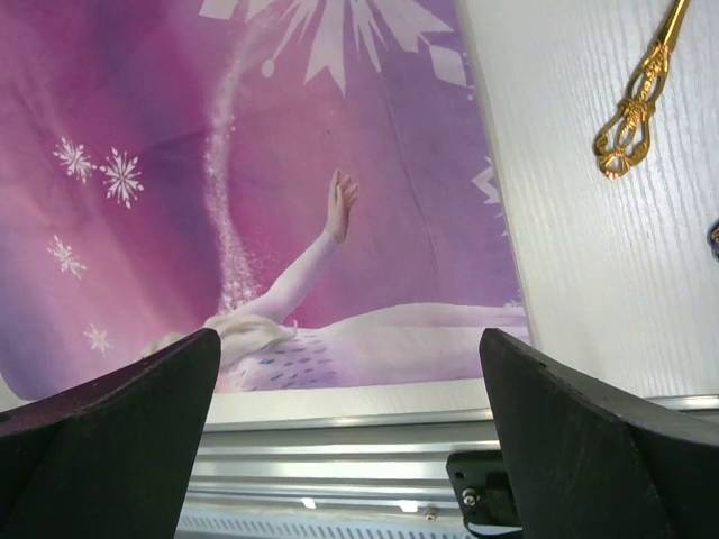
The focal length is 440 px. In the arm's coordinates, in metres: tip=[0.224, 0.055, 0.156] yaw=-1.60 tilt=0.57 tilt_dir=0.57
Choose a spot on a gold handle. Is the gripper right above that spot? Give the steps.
Gold handle: pixel (627, 151)
Spot straight below the gripper: (428, 219)
Gap right in the picture ≈ 0.100 m
Gap up in the picture ≈ 0.048 m
Picture right, in the arm's axes = (cos(yaw), sin(yaw)) = (cos(-1.60), sin(-1.60)) = (-0.029, -1.000)
Picture up, in the arm's axes = (-sin(yaw), cos(yaw)) = (1.000, -0.029)
Move = gap right × picture right + gap up × picture up = 0.100 × (-0.029, -1.000) + 0.048 × (1.000, -0.029) = (0.045, -0.101) m
Goal = tip + move = (0.224, 0.055) + (0.045, -0.101) = (0.269, -0.046) m
Length of the move = √(0.045² + (-0.101)²) = 0.111 m
Lined up (within 0.02 m)? 0.111 ≥ 0.02, so no
